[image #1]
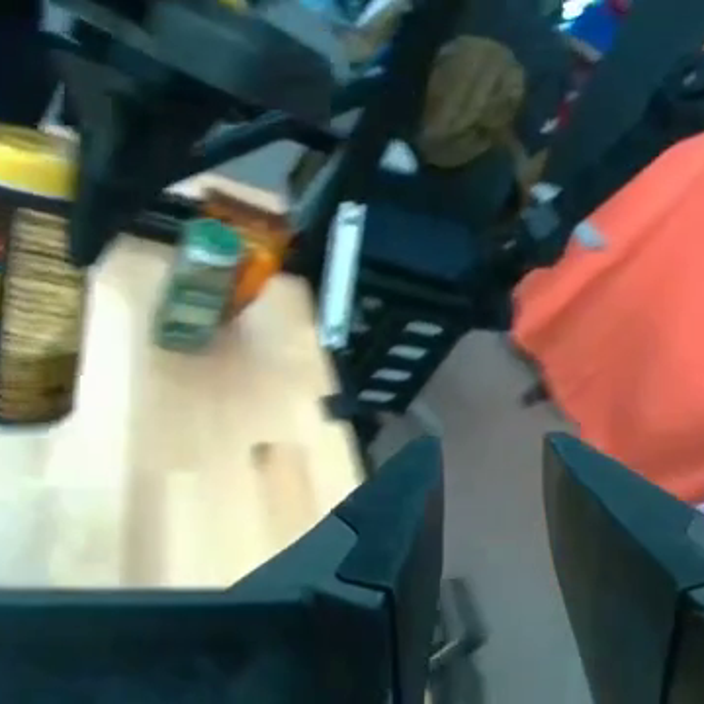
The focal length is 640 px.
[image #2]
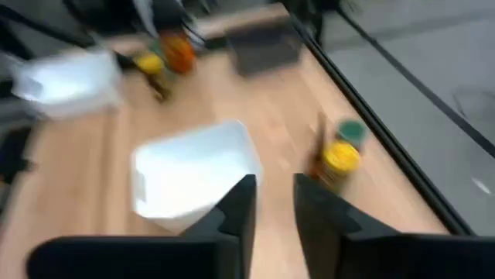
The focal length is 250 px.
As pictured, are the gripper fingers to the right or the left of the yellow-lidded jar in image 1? Right
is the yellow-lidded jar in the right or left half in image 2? Right
